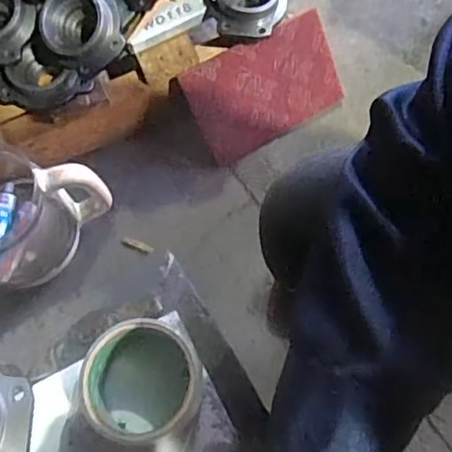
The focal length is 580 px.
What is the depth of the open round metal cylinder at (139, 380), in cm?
45.8
